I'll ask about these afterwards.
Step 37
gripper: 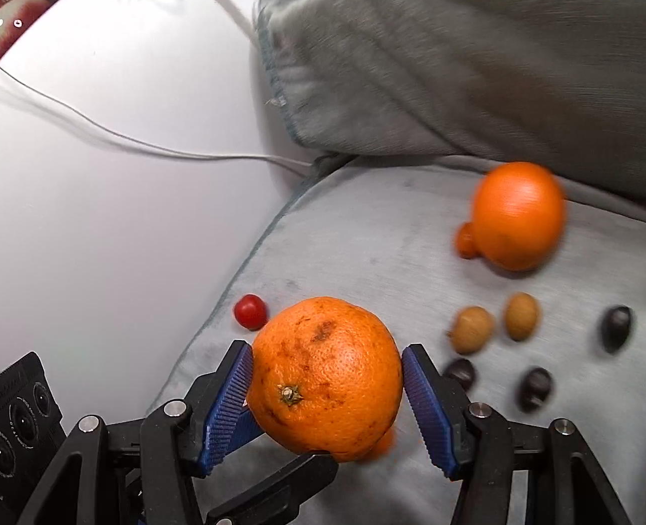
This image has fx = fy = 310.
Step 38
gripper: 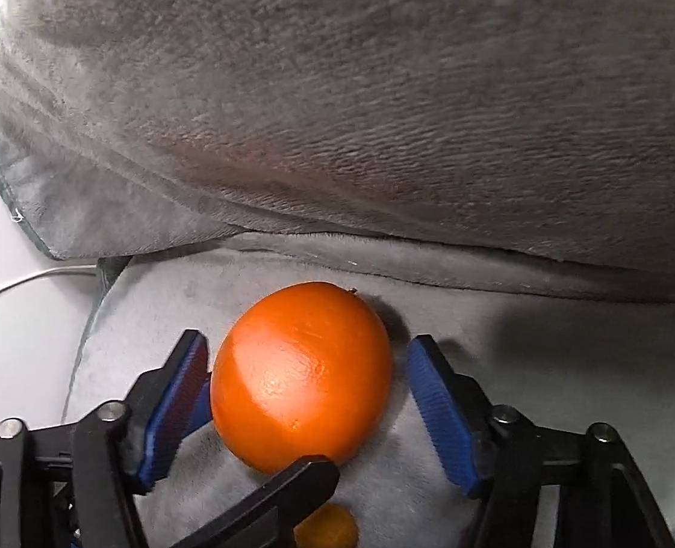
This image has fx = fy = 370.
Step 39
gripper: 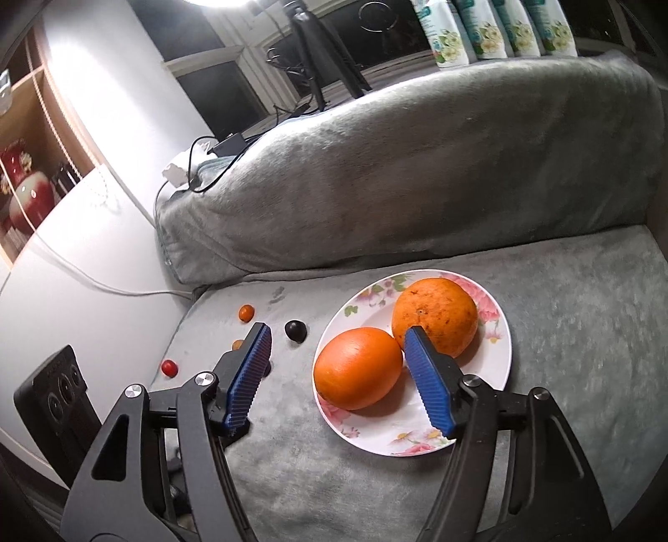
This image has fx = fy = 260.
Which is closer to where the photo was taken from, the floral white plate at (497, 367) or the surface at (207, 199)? The floral white plate at (497, 367)
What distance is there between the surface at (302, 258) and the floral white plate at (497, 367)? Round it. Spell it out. Twenty-eight centimetres
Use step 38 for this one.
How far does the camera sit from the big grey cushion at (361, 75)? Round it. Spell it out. Six centimetres
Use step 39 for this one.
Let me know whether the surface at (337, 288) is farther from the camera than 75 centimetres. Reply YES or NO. NO
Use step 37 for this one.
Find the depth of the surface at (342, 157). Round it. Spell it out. Thirty-five centimetres
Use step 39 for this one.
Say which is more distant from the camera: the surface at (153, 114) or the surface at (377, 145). The surface at (153, 114)
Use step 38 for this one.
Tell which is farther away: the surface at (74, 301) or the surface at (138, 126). The surface at (74, 301)
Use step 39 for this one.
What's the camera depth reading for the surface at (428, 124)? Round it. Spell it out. Nineteen centimetres
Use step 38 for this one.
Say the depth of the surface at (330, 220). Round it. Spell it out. Fifteen centimetres
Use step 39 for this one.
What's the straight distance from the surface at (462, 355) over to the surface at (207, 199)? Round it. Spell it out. Thirty-seven centimetres
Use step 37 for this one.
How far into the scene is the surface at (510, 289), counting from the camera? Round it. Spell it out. Eighteen centimetres
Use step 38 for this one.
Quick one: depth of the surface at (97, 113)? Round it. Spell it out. Ten centimetres
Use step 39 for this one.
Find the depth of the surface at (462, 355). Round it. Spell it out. Nineteen centimetres
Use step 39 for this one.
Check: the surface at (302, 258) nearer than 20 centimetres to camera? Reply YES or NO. NO
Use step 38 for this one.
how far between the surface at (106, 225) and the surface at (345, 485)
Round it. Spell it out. Twenty-two centimetres
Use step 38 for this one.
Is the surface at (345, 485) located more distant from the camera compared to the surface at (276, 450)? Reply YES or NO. YES
